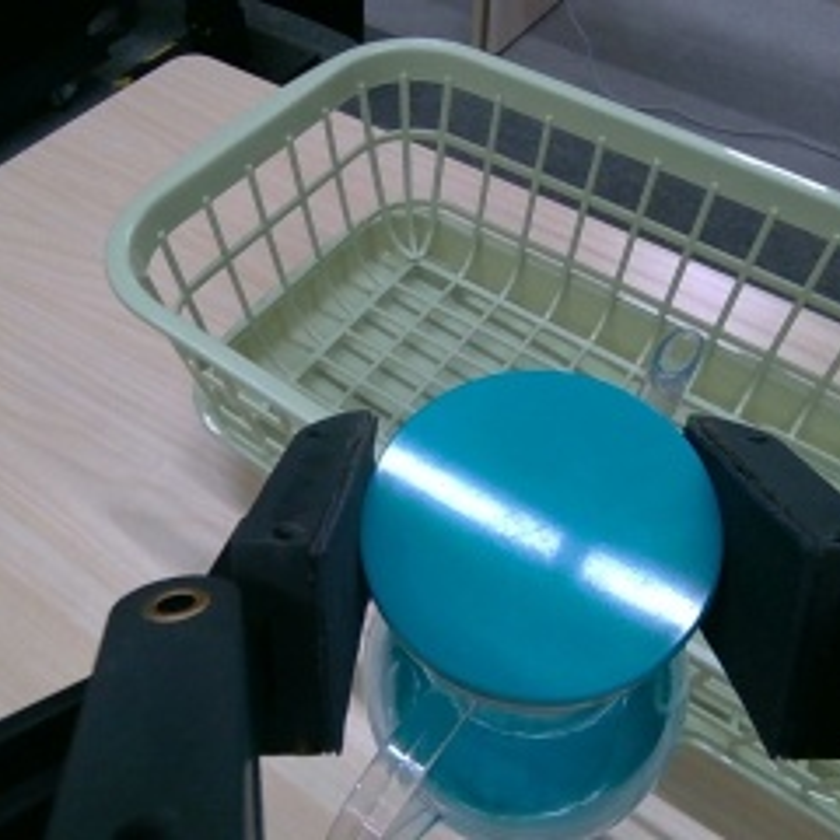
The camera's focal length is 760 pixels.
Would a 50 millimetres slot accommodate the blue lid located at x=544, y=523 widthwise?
yes
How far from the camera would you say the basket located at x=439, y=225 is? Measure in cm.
46.1 centimetres from the camera.
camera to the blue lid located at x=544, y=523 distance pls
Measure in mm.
The depth is 80 millimetres.
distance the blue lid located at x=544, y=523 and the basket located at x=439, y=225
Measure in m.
Roughly 0.402 metres.
